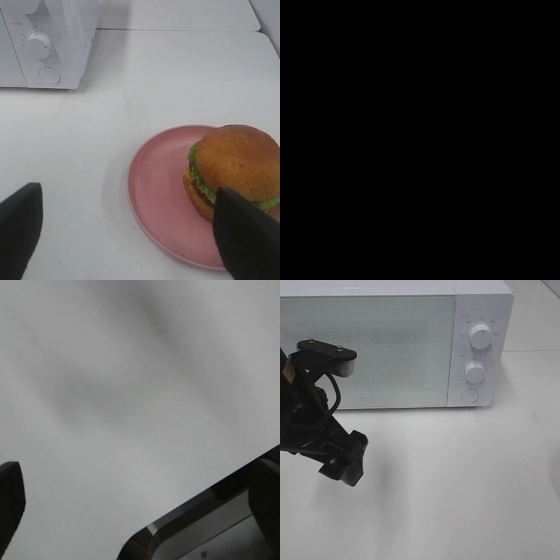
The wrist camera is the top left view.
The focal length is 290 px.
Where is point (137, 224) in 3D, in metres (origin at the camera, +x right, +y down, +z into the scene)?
(-0.003, 0.106, 0.371)

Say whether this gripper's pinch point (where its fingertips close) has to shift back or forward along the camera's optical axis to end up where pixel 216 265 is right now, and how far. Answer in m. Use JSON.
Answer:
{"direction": "forward", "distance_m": 0.207}

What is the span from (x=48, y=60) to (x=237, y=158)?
0.342 m

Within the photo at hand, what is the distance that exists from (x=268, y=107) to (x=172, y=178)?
0.740 ft

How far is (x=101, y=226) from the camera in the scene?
1.226 ft

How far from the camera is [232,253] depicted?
0.116 metres

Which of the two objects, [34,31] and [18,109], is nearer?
[34,31]

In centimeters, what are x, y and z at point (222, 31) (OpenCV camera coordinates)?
(18.6, -24.5, 65.9)

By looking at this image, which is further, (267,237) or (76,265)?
(76,265)

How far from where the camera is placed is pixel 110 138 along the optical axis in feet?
1.535

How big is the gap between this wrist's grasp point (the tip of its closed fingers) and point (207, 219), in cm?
24.8

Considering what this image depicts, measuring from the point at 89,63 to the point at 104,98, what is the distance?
0.387 feet

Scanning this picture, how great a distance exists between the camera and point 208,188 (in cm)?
31.8

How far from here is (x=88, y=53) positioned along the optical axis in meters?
0.578

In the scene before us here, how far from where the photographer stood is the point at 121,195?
0.400m

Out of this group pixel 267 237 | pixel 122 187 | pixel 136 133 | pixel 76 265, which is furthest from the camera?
pixel 136 133

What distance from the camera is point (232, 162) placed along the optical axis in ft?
0.985

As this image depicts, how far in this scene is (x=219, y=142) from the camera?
316 millimetres

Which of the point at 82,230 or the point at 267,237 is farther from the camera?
the point at 82,230

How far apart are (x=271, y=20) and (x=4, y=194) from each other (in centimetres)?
66.9

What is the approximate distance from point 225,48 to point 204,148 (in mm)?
372

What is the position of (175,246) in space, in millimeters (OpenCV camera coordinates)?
(39, 119, 333)

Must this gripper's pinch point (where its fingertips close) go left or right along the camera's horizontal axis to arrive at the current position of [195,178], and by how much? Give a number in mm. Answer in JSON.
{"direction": "right", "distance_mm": 60}

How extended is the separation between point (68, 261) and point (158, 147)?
7.28 inches

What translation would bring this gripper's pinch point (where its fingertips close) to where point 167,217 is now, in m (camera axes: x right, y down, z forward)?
(0.031, 0.059, 0.242)

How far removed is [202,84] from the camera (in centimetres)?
54.4

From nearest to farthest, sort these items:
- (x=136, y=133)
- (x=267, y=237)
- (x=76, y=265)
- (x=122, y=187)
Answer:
(x=267, y=237) → (x=76, y=265) → (x=122, y=187) → (x=136, y=133)
